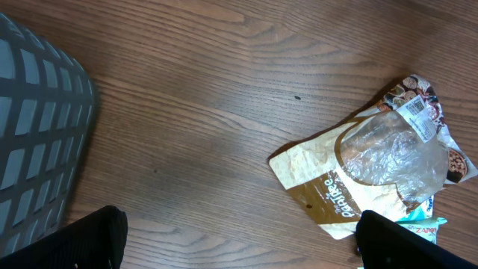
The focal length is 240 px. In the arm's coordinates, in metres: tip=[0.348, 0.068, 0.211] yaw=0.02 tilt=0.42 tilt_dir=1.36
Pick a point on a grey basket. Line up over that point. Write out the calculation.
Grey basket: pixel (48, 98)
Spot straight below the gripper: (221, 152)
Error right in the picture ~ -0.136 m
Error up in the picture ~ 0.055 m
Picture right, in the arm's axes = (cos(yaw), sin(yaw)) = (cos(0.02), sin(0.02)) = (1.000, 0.020)
Picture up, in the arm's axes = (-sin(yaw), cos(yaw)) = (-0.020, 1.000)
Move = error right * picture right + error up * picture up = -0.136 * (1.000, 0.020) + 0.055 * (-0.020, 1.000) = (-0.137, 0.052) m
Target = tip + move = (0.348, 0.068) + (-0.137, 0.052) = (0.211, 0.120) m
Length of the move = sqrt((-0.137)**2 + 0.052**2) = 0.147 m
Lined up before moving (within 0.02 m)? 0.147 >= 0.02, so no
